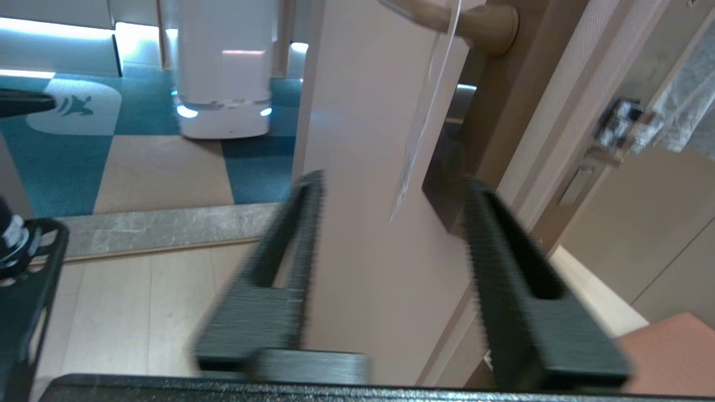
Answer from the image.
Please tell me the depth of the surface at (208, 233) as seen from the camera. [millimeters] I'd say 1396 mm.
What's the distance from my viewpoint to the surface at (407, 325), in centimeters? Roughly 43.0 cm.
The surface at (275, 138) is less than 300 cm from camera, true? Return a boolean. true
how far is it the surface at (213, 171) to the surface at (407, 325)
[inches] Best guess: 60.6 in.
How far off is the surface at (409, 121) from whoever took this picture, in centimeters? It's roughly 43.5 cm from the lens.
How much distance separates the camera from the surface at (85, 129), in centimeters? Roughly 183.3 cm.
